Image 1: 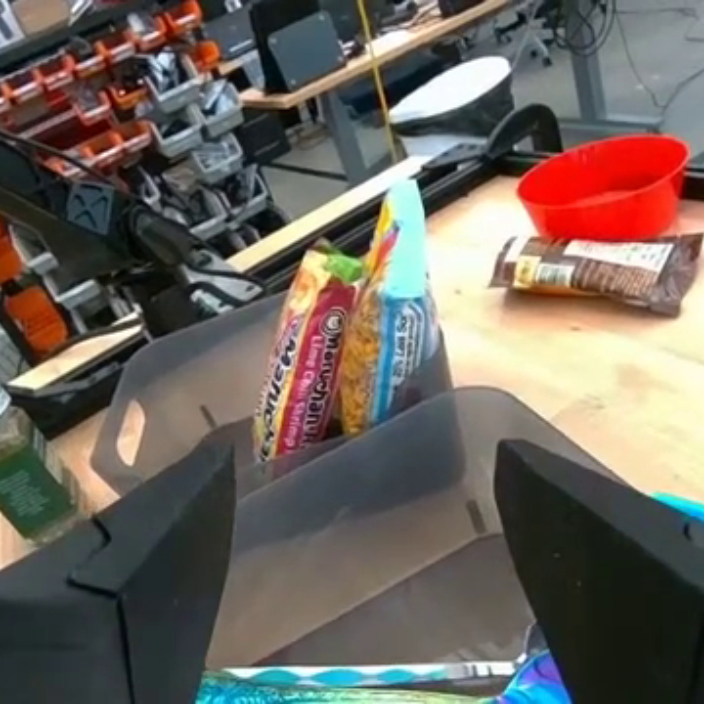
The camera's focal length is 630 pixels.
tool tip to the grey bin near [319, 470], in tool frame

About 0.004 m left, 0.081 m down and 0.135 m forward.

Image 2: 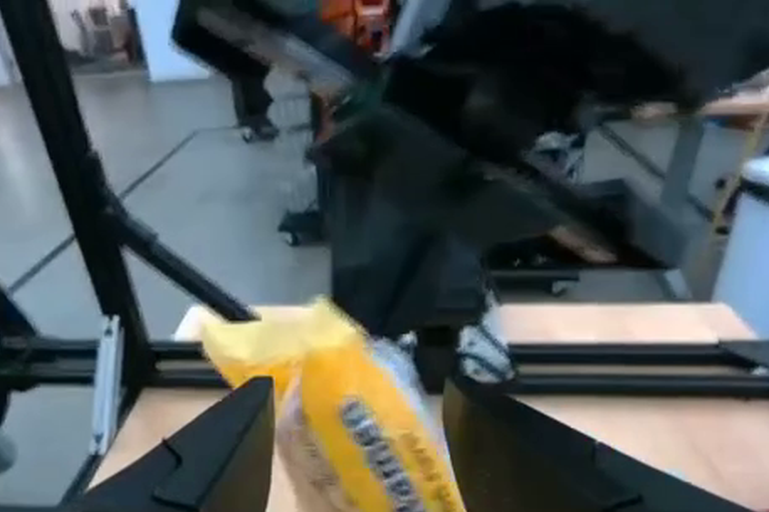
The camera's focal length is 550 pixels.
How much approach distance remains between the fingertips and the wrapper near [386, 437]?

The wrapper near [386, 437] is 0.030 m ahead.

